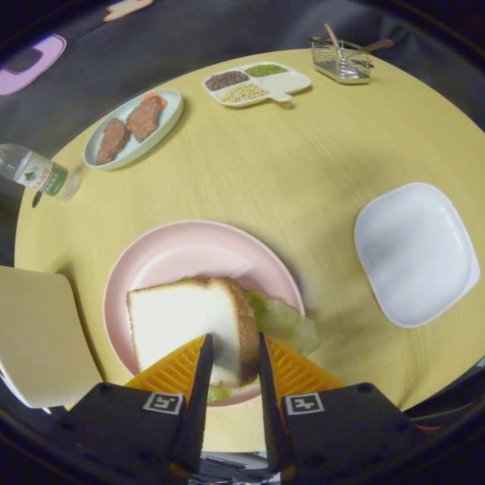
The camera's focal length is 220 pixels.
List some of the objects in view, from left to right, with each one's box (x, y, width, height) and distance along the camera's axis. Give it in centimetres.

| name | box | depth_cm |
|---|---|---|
| brown meat steak | [96, 119, 33, 47] | 29.9 |
| pink plate | [104, 220, 200, 186] | 22.6 |
| brown meat steak | [126, 98, 36, 45] | 28.8 |
| green lettuce leaf | [246, 291, 74, 64] | 17.4 |
| white divided tray | [354, 183, 126, 145] | 17.2 |

